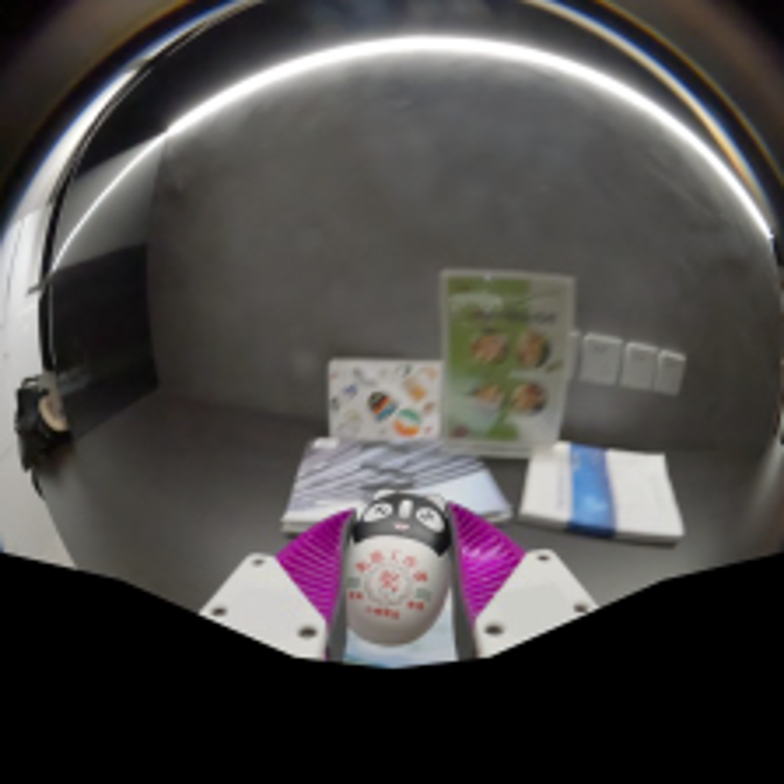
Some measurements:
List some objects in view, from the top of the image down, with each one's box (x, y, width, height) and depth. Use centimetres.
white wall socket: [581, 332, 42, 53]; 48.7 cm
white wall socket: [620, 343, 38, 49]; 46.4 cm
white patterned card: [329, 360, 112, 81]; 57.9 cm
white and blue book: [522, 441, 160, 101]; 39.9 cm

